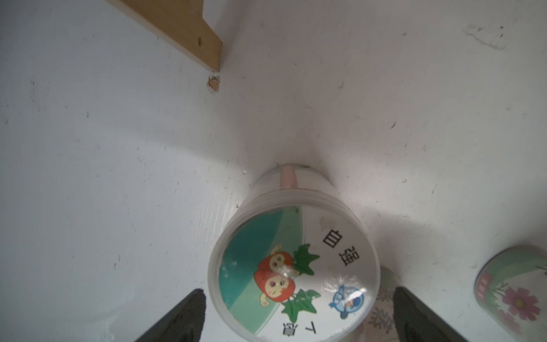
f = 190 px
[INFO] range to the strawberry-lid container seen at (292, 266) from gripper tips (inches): 0.7
